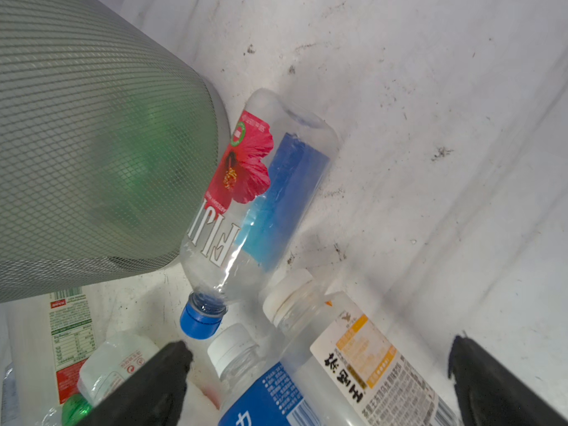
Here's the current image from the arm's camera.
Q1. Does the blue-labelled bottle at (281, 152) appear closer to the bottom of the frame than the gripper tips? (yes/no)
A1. No.

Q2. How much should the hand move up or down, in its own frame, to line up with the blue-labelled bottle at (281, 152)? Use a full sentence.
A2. The up/down offset of the blue-labelled bottle at (281, 152) from the tool axis, in the gripper frame, is 32 mm up.

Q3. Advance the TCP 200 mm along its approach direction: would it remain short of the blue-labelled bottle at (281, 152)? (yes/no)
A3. No

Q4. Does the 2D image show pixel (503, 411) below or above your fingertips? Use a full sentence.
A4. In the 2D image, pixel (503, 411) is below the fingertips.

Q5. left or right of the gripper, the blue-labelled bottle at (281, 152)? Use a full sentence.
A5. To center on the blue-labelled bottle at (281, 152), the arm must translate left.

